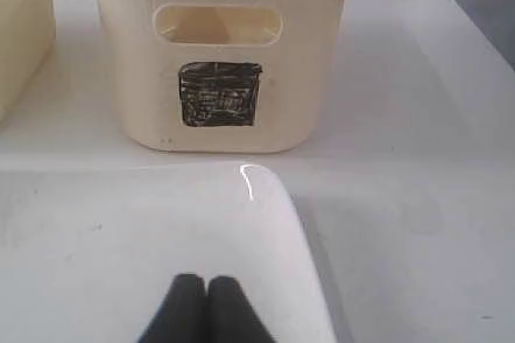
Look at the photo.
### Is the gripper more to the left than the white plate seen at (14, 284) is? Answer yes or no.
no

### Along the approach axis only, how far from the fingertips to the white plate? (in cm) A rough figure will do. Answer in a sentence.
In the gripper's forward direction, the gap from the tips to the white plate measures 19 centimetres.

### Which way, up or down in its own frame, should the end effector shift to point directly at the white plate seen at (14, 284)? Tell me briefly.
Go down.

